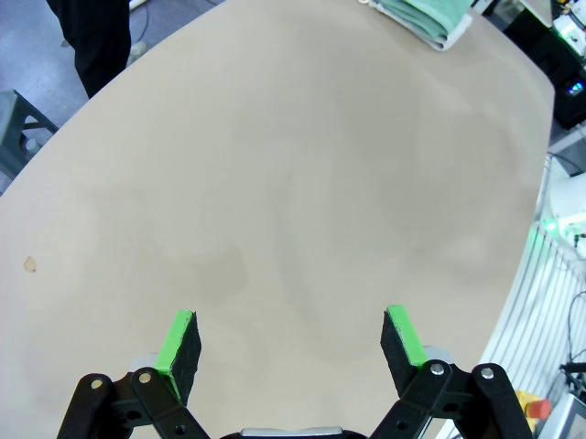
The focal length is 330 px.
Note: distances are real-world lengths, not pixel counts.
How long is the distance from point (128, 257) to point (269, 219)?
0.499 feet

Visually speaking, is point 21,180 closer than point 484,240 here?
Yes

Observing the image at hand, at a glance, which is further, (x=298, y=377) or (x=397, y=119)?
(x=397, y=119)

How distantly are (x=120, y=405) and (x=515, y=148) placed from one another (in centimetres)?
61.1

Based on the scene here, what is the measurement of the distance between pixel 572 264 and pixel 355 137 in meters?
0.671

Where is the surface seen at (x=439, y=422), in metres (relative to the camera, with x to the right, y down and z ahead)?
(0.178, 0.236, 0.322)

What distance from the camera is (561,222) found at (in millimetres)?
592

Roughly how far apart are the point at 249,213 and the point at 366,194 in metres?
0.137

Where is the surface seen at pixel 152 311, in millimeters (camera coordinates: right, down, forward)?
(-137, 85, 300)

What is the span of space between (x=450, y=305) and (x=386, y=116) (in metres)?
0.258

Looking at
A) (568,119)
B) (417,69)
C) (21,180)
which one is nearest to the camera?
(21,180)

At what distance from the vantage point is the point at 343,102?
16.12 inches

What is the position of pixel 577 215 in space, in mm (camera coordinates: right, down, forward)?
(642, -22, 550)

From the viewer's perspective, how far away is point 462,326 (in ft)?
1.182

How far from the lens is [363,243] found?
1.187 ft

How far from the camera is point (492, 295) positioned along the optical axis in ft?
1.248

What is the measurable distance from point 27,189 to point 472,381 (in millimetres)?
434

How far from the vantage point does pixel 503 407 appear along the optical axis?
71 mm

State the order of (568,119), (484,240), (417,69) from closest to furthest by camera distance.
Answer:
(484,240)
(417,69)
(568,119)

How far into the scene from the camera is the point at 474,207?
1.348 ft

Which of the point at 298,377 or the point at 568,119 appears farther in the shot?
the point at 568,119

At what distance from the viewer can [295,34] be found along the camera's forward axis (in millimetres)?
429

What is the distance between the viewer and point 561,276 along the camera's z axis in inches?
23.30
